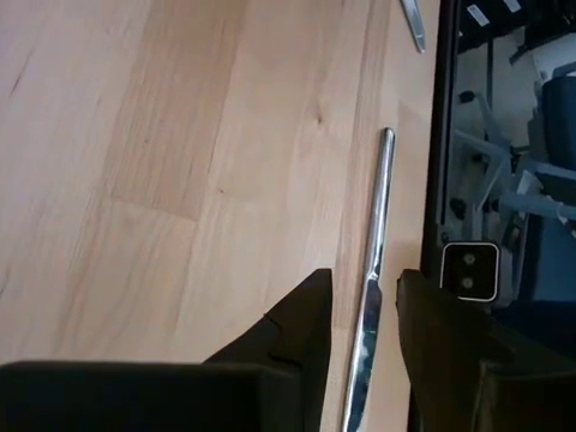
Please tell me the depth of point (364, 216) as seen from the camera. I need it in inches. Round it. About 11 in from the camera.
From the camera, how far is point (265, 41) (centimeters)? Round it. Depth: 23 cm.
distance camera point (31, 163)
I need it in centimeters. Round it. It's 16 cm away.
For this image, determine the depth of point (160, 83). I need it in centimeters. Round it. The camera is 19 cm from point (160, 83).
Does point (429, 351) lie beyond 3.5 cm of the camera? Yes
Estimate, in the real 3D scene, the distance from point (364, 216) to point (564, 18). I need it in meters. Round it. About 0.52 m, straight-line.
